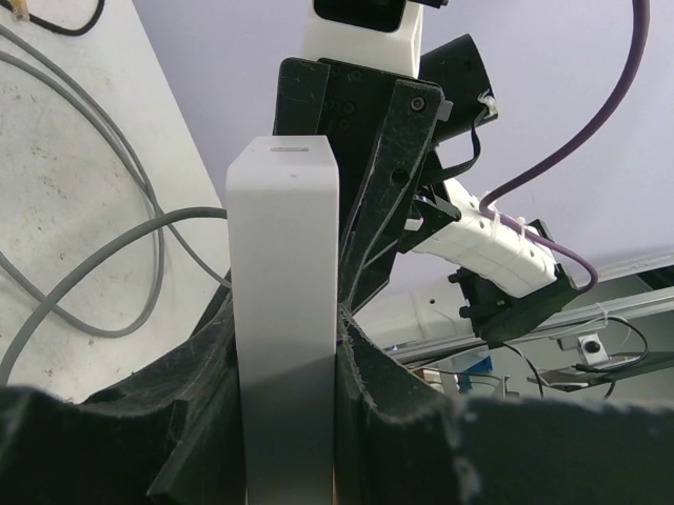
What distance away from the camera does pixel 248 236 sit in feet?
0.294

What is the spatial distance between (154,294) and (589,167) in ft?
2.586

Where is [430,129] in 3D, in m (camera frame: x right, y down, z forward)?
(0.041, -0.054, 0.206)

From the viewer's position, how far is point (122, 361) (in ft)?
1.431

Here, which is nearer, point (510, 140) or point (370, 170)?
point (370, 170)

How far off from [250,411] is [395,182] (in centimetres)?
13.2

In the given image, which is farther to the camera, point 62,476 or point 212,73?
point 212,73

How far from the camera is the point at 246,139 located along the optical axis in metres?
0.798

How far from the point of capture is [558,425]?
0.107ft

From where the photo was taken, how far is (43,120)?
418 millimetres

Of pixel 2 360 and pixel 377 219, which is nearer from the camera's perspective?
pixel 377 219

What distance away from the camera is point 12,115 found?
0.381 meters

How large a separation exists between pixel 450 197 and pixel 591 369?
597 mm

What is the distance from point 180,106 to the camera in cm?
77.5

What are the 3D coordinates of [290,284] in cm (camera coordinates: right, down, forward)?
(-1.0, 0.7, 9.4)

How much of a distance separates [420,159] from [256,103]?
2.062 feet

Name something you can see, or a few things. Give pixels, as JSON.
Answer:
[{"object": "grey cable", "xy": [177, 218]}]

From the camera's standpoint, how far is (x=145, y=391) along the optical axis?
72mm
